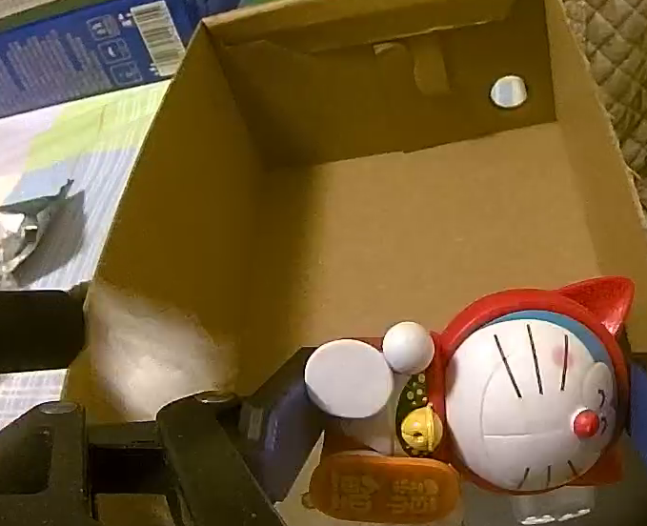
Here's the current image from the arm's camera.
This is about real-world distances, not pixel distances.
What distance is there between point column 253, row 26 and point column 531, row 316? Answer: 33.5 centimeters
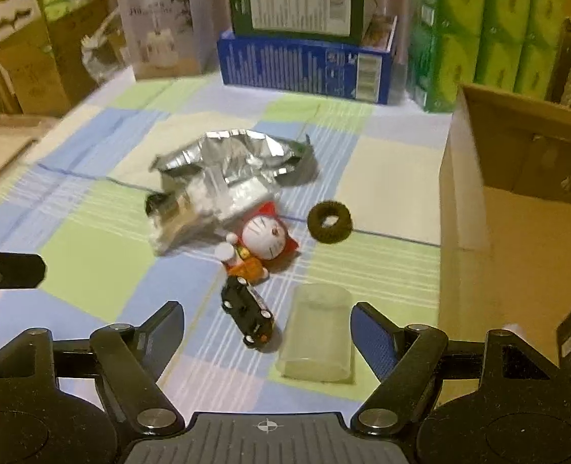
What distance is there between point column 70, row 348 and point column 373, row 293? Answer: 28.4 centimeters
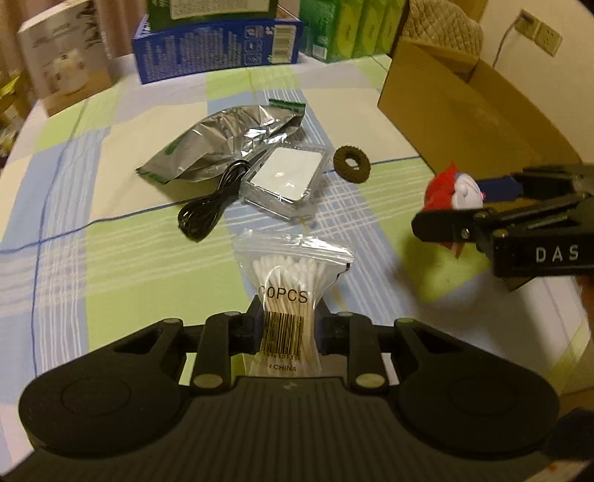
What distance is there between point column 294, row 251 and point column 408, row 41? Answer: 34.5 centimeters
